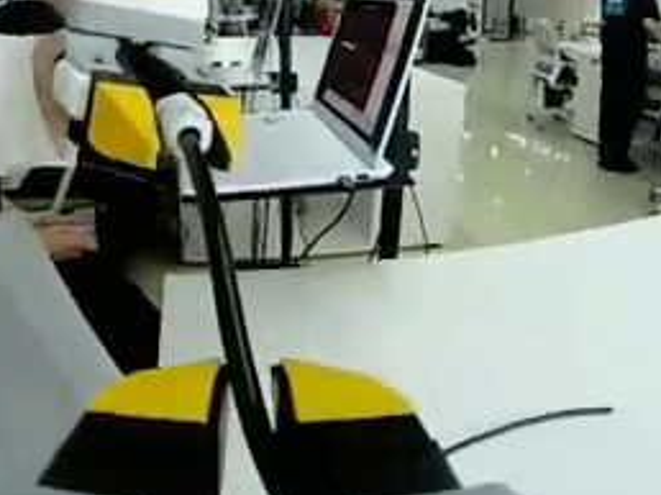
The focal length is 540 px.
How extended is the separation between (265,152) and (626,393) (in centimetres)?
56.9

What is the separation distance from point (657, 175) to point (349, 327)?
145.52 inches

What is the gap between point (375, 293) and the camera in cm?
70.3

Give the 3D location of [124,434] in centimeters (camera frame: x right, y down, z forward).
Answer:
(-3.2, 3.2, 8.1)

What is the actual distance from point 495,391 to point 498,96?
4955mm

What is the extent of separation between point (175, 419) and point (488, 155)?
4.011 m

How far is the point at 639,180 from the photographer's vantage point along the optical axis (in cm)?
333.4

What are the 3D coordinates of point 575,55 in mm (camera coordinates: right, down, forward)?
(2062, -1455, 3937)

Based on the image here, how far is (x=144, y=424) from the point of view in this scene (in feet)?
0.280

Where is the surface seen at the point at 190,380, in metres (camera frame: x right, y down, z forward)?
(-0.026, 0.027, 0.102)

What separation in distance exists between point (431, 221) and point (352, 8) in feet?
5.201

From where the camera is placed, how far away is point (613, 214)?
113.42 inches

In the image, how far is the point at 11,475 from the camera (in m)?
0.290

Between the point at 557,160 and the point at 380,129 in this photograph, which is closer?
the point at 380,129

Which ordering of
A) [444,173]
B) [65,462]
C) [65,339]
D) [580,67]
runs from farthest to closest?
[580,67]
[444,173]
[65,339]
[65,462]

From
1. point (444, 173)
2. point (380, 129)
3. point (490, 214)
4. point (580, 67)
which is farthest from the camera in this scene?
point (580, 67)

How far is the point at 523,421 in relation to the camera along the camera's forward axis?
1.601 feet

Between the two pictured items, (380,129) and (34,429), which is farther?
(380,129)

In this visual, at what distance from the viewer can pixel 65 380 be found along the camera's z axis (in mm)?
382

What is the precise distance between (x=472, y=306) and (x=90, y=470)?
644 mm

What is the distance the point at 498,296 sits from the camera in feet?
2.285

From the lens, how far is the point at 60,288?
39.9 centimetres
